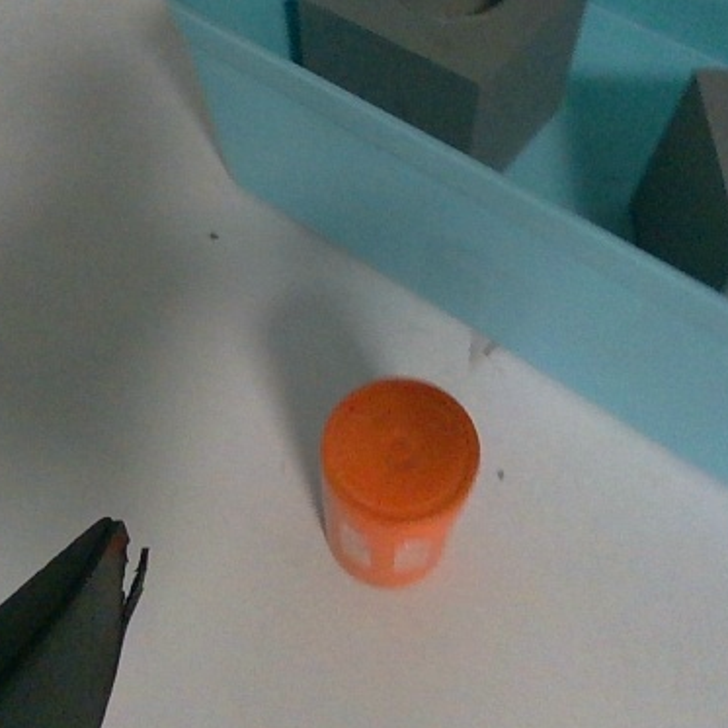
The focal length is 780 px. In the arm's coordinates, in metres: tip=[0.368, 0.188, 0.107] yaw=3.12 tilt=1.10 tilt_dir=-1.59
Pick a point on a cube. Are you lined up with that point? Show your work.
Cube: at (445, 18)
Spot straight below the gripper: (358, 724)
Error right in the picture ≈ 0.031 m
Error up in the picture ≈ 0.260 m
Picture right, in the arm's axes = (cos(yaw), sin(yaw)) = (cos(3.12), sin(3.12)) = (-1.000, 0.022)
Picture up, in the arm's axes = (-sin(yaw), cos(yaw)) = (-0.022, -1.000)
Move = error right × picture right + error up × picture up = 0.031 × (-1.000, 0.022) + 0.260 × (-0.022, -1.000) = (-0.037, -0.259) m
Goal = tip + move = (0.368, 0.188) + (-0.037, -0.259) = (0.331, -0.071) m
Distance to move = √((-0.037)² + (-0.259)²) = 0.262 m
Lined up (within 0.02 m)? 0.262 ≥ 0.02, so no
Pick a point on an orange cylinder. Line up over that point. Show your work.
Orange cylinder: at (401, 449)
Spot straight below the gripper: (358, 724)
Error right in the picture ≈ 0.009 m
Error up in the picture ≈ 0.061 m
Picture right, in the arm's axes = (cos(yaw), sin(yaw)) = (cos(3.12), sin(3.12)) = (-1.000, 0.022)
Picture up, in the arm's axes = (-sin(yaw), cos(yaw)) = (-0.022, -1.000)
Move = error right × picture right + error up × picture up = 0.009 × (-1.000, 0.022) + 0.061 × (-0.022, -1.000) = (-0.010, -0.061) m
Goal = tip + move = (0.368, 0.188) + (-0.010, -0.061) = (0.358, 0.127) m
Distance to move = √((-0.010)² + (-0.061)²) = 0.062 m
Lined up already (within 0.02 m)? 0.062 ≥ 0.02, so no
